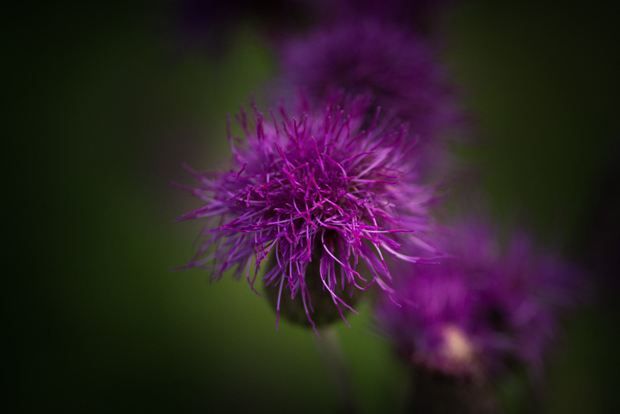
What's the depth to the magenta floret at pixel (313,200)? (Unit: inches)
~1.9 in.

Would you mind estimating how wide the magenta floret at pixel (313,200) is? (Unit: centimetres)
~2.9 cm.

